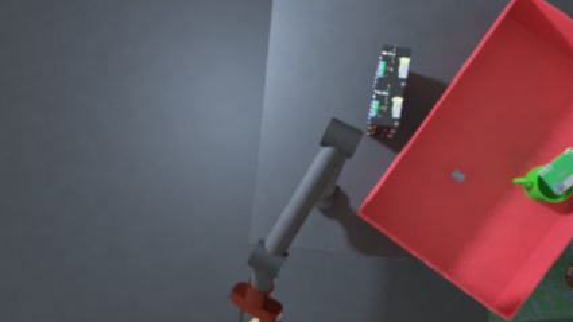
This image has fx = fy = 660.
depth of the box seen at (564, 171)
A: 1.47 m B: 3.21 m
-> A
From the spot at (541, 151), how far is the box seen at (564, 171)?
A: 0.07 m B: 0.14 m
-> B
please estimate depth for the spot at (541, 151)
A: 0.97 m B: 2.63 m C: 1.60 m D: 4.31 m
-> C
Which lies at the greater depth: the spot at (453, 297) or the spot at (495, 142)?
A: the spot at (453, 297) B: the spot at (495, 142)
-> A
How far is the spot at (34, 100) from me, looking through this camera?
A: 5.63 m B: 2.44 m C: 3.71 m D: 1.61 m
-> B
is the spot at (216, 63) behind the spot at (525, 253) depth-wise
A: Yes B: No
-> A
